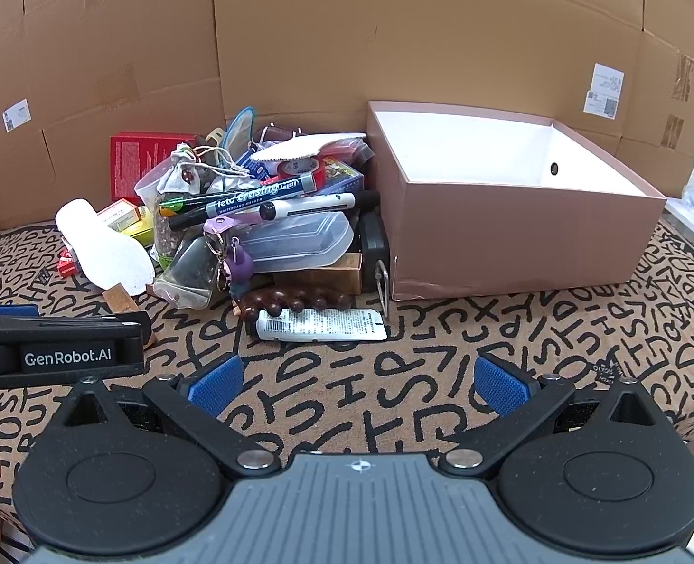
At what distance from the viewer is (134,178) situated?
437mm

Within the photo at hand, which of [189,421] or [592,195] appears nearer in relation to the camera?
[189,421]

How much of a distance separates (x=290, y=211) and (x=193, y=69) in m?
0.300

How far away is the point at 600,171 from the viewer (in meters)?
0.365

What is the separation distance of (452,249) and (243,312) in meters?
0.175

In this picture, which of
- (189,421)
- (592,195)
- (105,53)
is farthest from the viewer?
(105,53)

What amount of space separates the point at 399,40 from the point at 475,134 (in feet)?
0.594

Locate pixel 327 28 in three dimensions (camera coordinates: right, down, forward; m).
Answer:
(-0.029, -0.324, 0.371)

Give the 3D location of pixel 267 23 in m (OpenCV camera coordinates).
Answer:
(-0.107, -0.332, 0.361)

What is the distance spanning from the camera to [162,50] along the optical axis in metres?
0.365

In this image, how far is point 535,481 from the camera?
0.047 m

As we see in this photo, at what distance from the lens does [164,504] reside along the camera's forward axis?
43 mm

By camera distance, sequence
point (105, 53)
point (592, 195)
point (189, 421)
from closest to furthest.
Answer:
point (189, 421), point (592, 195), point (105, 53)

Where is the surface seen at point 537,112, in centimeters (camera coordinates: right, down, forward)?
(29.5, -26.4, 44.9)

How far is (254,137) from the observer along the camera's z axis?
428mm

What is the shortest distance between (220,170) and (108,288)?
0.174m

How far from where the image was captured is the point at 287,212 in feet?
0.971

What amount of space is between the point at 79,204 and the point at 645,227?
2.332ft

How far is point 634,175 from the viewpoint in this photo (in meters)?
0.301

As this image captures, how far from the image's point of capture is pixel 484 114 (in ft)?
1.483

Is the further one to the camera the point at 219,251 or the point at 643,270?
the point at 643,270

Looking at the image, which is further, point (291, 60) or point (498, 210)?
point (291, 60)

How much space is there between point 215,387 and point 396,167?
0.736ft
